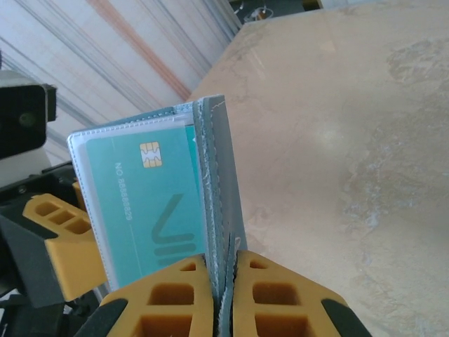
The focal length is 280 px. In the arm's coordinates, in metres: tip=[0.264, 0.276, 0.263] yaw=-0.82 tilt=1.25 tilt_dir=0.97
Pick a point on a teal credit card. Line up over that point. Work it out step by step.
Teal credit card: pixel (145, 175)
Where the gripper would land: below the image
Error right in the image ≈ -0.019 m
Error up in the image ≈ 0.030 m
Image right, in the arm's axes = (cos(yaw), sin(yaw)) = (cos(-0.82), sin(-0.82)) = (0.682, -0.731)
Image up, in the arm's axes = (-sin(yaw), cos(yaw)) = (0.731, 0.682)
Move = error right * image right + error up * image up = -0.019 * (0.682, -0.731) + 0.030 * (0.731, 0.682) = (0.009, 0.034) m
New position = tip + move = (0.264, 0.276) + (0.009, 0.034) = (0.273, 0.310) m
Distance to move = sqrt(0.009^2 + 0.034^2) = 0.035 m
Lined up before moving (within 0.02 m)? 0.035 >= 0.02, so no
